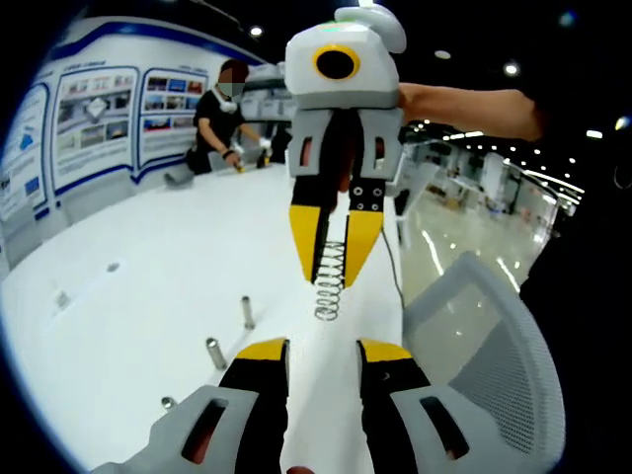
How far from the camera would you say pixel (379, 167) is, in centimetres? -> 12.3
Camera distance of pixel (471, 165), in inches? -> 180.4
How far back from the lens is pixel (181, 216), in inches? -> 22.7
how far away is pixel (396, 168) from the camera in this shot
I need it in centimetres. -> 11.9
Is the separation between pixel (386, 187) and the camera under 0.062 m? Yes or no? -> No
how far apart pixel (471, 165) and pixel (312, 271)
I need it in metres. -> 6.640
